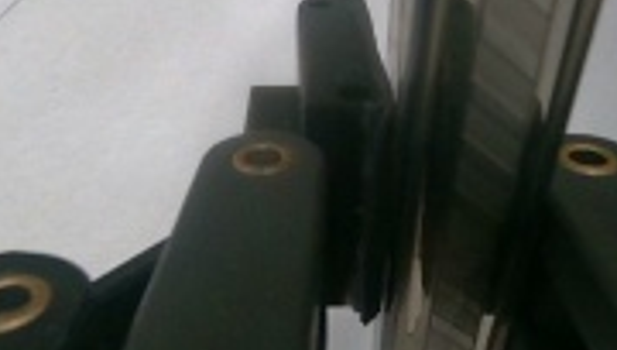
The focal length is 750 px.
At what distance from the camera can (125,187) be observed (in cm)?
17.2

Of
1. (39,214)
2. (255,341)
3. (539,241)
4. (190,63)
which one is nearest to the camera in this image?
(255,341)

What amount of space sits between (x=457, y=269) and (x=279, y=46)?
0.124 m

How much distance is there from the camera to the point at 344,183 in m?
0.090

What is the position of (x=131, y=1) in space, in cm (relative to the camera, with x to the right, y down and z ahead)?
(-4.6, -4.5, 19.1)

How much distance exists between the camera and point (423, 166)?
0.245 feet

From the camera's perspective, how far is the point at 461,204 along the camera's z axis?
75mm

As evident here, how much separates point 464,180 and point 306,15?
0.045 meters

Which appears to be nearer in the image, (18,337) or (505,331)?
(18,337)

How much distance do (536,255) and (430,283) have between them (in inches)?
0.47

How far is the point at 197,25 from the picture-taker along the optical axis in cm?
19.2

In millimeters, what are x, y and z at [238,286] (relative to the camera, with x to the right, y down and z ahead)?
(-6, 9, 64)

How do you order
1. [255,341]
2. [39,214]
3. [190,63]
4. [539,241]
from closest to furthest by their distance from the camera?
[255,341] → [539,241] → [39,214] → [190,63]

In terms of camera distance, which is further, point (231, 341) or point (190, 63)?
point (190, 63)

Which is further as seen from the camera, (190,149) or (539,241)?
(190,149)

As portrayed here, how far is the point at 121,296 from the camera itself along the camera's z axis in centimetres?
7.2

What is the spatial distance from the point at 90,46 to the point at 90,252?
0.052 meters

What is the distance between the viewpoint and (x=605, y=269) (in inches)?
2.60

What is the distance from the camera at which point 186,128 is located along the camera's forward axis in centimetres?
18.1

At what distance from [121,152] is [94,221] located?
18 millimetres

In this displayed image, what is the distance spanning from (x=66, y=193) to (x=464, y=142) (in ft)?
0.396

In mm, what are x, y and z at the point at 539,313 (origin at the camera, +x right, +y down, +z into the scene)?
(25, 15, 81)

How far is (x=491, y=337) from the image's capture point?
88mm
